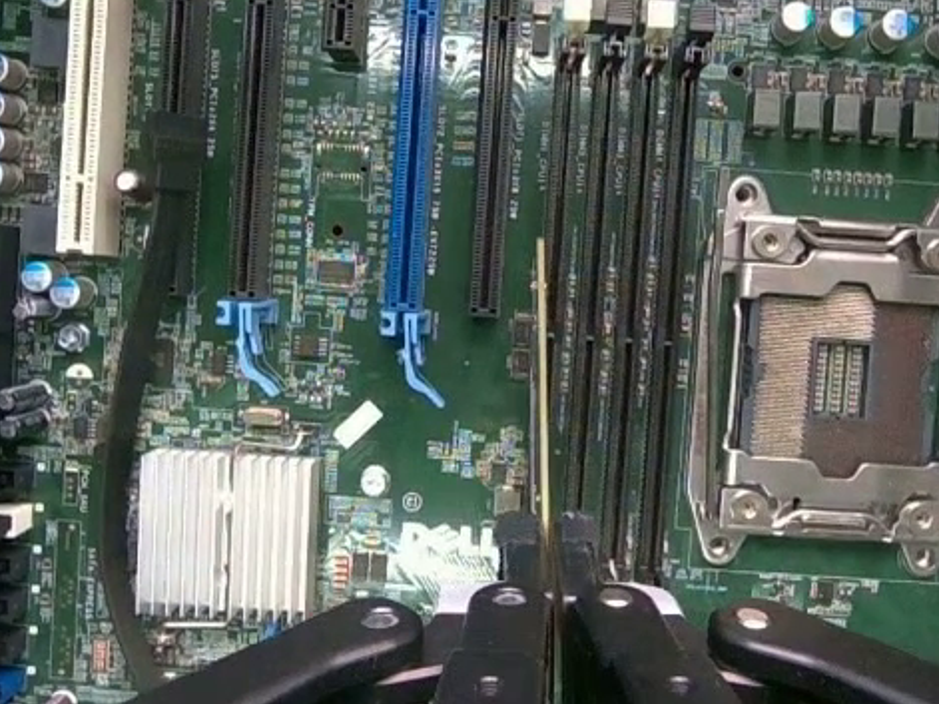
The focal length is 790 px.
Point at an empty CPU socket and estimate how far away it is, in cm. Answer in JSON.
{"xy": [842, 365], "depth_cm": 20.9}
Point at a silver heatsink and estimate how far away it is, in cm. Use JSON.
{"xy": [230, 533], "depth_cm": 20.4}
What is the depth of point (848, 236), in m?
0.207
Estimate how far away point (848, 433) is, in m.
0.209
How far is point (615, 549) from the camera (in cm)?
20.9
